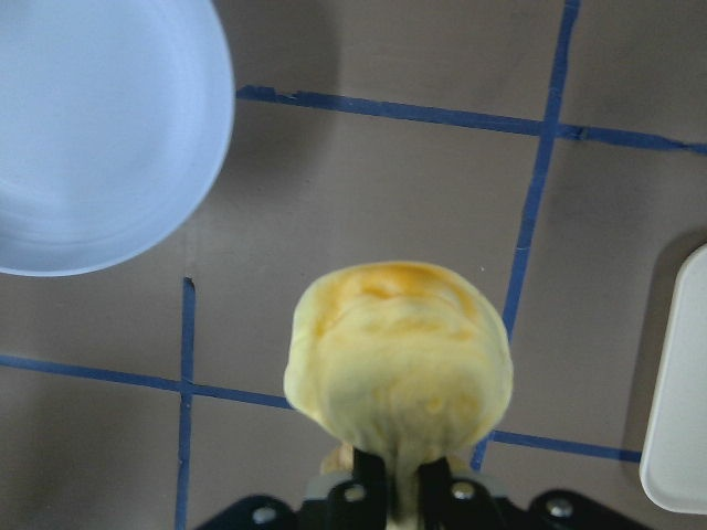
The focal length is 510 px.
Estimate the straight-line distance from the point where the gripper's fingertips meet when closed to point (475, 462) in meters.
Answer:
0.29

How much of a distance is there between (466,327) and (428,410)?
23mm

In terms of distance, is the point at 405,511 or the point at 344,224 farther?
the point at 344,224

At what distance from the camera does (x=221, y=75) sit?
325 mm

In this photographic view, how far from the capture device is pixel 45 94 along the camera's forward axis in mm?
354

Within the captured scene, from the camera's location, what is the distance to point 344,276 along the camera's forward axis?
138 millimetres

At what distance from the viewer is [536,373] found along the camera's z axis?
0.40m

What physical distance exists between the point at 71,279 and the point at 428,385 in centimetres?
37.6

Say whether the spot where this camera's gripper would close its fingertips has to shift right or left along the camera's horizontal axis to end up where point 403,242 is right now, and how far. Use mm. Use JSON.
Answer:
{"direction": "right", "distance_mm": 24}

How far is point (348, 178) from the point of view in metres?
0.37

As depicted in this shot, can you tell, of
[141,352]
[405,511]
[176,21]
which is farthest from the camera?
[141,352]

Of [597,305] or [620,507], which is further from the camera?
[620,507]

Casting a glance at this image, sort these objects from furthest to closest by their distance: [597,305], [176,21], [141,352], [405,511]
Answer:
1. [141,352]
2. [597,305]
3. [176,21]
4. [405,511]

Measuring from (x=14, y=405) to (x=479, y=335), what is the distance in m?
0.47

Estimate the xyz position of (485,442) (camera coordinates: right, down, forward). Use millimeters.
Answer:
(105, 144, 417)

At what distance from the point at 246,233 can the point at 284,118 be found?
0.09m

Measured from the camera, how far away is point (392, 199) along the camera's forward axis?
372 millimetres

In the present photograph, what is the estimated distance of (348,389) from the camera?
128 millimetres

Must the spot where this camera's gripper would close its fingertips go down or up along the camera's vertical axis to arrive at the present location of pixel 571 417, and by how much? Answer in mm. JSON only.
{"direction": "down", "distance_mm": 63}

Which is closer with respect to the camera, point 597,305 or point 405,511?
point 405,511

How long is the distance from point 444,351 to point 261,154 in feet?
0.92

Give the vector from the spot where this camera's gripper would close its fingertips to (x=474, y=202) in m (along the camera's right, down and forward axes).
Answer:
(0.073, -0.102, 0.208)

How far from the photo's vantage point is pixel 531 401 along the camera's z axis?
40.5 cm

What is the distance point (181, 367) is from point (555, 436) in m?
0.31

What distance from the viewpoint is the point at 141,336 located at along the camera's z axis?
16.42 inches

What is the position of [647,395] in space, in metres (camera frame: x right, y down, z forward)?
(0.225, 0.101, 0.395)

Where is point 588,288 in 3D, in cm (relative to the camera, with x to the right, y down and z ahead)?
(17.1, 1.7, 37.8)
